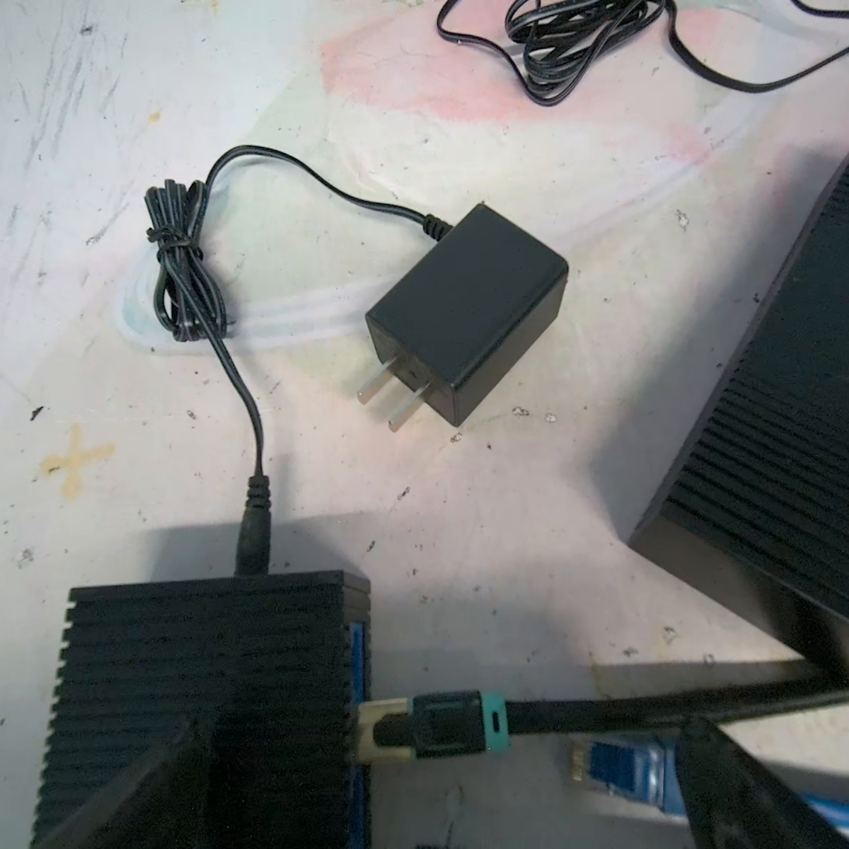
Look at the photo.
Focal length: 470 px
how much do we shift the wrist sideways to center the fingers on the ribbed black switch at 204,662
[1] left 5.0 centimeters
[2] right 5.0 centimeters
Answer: [1]
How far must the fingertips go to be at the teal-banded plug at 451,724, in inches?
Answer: 0.5 inches
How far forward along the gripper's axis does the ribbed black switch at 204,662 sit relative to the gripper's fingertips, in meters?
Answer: 0.014 meters
